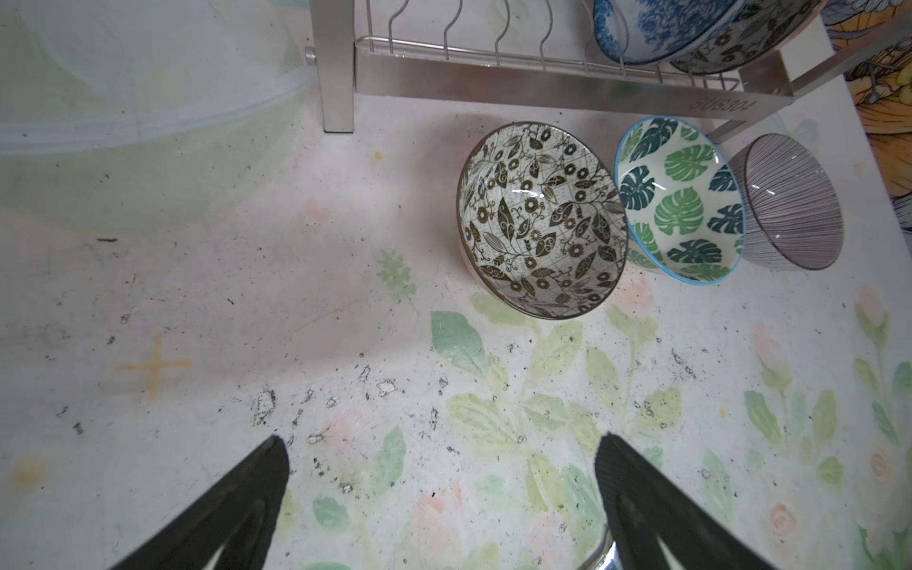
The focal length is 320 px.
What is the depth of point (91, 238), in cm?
17.8
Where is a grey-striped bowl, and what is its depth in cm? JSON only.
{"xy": [789, 202], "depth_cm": 29.8}
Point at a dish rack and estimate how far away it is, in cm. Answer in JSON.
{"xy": [593, 89], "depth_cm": 22.2}
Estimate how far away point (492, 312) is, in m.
0.23
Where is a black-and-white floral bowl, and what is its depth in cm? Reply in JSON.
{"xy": [540, 217], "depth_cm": 24.6}
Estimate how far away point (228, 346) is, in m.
0.19
